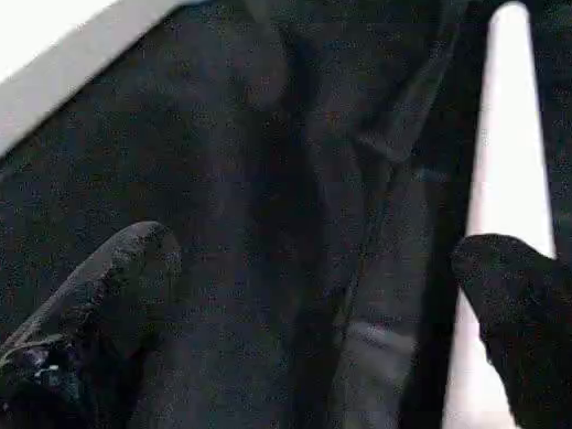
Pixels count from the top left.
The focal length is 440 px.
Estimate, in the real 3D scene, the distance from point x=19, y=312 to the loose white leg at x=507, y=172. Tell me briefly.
Looks like 8.8 in.
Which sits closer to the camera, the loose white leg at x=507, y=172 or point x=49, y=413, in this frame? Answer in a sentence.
That's point x=49, y=413.
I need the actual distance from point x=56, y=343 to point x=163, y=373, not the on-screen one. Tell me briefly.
Approximately 4.5 in.
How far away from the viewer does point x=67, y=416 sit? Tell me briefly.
2.5 in from the camera.
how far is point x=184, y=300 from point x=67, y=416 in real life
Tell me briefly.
Just about 4.9 in.
